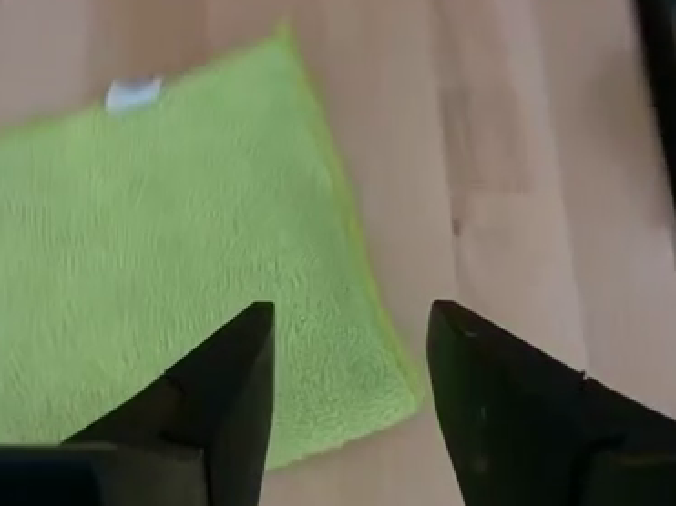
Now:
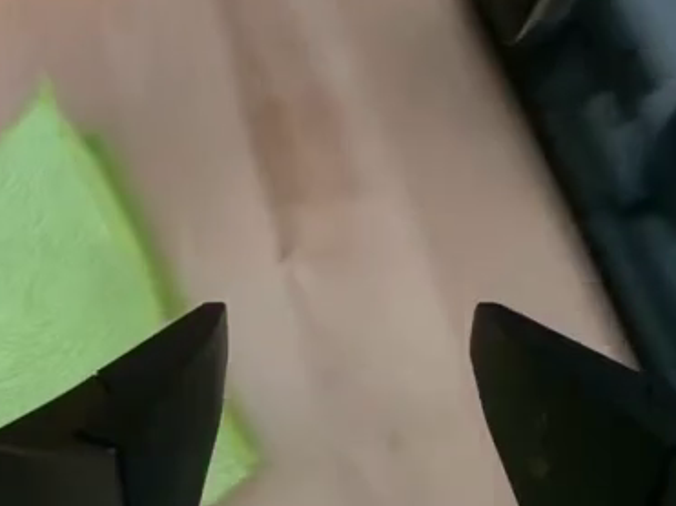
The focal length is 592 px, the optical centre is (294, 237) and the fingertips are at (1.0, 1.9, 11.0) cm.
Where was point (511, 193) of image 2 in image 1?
[648, 224]
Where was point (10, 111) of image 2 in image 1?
[225, 32]
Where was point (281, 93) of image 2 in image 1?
[473, 83]
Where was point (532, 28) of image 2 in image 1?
out of view
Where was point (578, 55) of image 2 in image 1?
out of view
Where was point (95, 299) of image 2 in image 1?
[299, 230]
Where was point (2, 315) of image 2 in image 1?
[214, 230]
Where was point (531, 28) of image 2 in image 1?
out of view
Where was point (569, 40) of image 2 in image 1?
out of view
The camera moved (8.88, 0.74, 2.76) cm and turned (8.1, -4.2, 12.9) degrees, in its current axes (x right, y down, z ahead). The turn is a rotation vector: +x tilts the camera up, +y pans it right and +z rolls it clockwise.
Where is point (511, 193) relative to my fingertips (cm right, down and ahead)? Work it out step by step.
In image 1: (648, 224)
Lens distortion: small
Without the rotation = (648, 224) rotated by (-8.1, 4.2, -12.9) degrees = (705, 221)
Shift in x = 705 - 511 = 194 px
Pixels from centre = 705 - 294 = 411 px
Depth = (focal length * move right - pixels from centre * move ahead) / shift = (592 * 8.88 - 411 * 2.76) / 194 = (5256.96 - 1134.36) / 194 = 4122.6 / 194 = 21.3 cm
Right of the camera = (x - centre x) * depth / focal length = (511 - 294) * 21.3 / 592 = 7.8 cm
Down from the camera = (y - centre y) * depth / focal length = (193 - 237) * 21.3 / 592 = -1.6 cm
From the fingertips = (right, down, depth) - fingertips = (7.8, -1.6, 21.3) - (1.0, 1.9, 11.0) = (6.8, -3.5, 10.3) cm
Between the fingers? no
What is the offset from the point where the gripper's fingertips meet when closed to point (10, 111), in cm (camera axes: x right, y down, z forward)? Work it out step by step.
In image 1: (225, 32)
Lens distortion: small
Without the rotation = (225, 32) rotated by (-8.1, 4.2, -12.9) degrees = (237, 137)
Shift in x = 237 - 10 = 227 px
Pixels from centre = 237 - 294 = -57 px
Depth = (focal length * move right - pixels from centre * move ahead) / shift = (592 * 8.88 - (-57) * 2.76) / 227 = (5256.96 - (-157.32)) / 227 = 5414.28 / 227 = 23.9 cm
Right of the camera = (x - centre x) * depth / focal length = (10 - 294) * 23.9 / 592 = -11.5 cm
Down from the camera = (y - centre y) * depth / focal length = (111 - 237) * 23.9 / 592 = -5.1 cm
From the fingertips = (right, down, depth) - fingertips = (-11.5, -5.1, 23.9) - (1.0, 1.9, 11.0) = (-12.5, -7.0, 12.9) cm
Between the fingers? no
